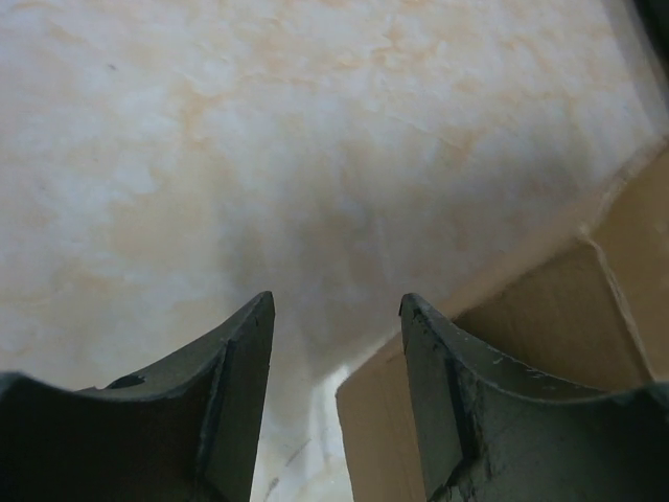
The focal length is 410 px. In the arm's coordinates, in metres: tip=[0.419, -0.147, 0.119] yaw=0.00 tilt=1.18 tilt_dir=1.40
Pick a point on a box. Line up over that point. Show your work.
Box: pixel (575, 303)
Going straight down, the gripper lands at: (280, 328)
Error right in the image: about 0.042 m
Error up in the image: about -0.006 m (measured in the arm's xy plane; from this camera angle, the point appears above the landing spot)
Image right, in the arm's axes = (cos(yaw), sin(yaw)) = (cos(0.00), sin(0.00)) = (1.000, 0.000)
Image up, in the arm's axes = (-sin(yaw), cos(yaw)) = (0.000, 1.000)
Move = error right * image right + error up * image up = 0.042 * (1.000, 0.000) + (-0.006) * (0.000, 1.000) = (0.042, -0.006) m
Target = tip + move = (0.419, -0.147) + (0.042, -0.006) = (0.461, -0.153) m
Distance to move = sqrt(0.042^2 + (-0.006)^2) = 0.042 m
Lined up to begin with (within 0.02 m)? 0.042 >= 0.02, so no
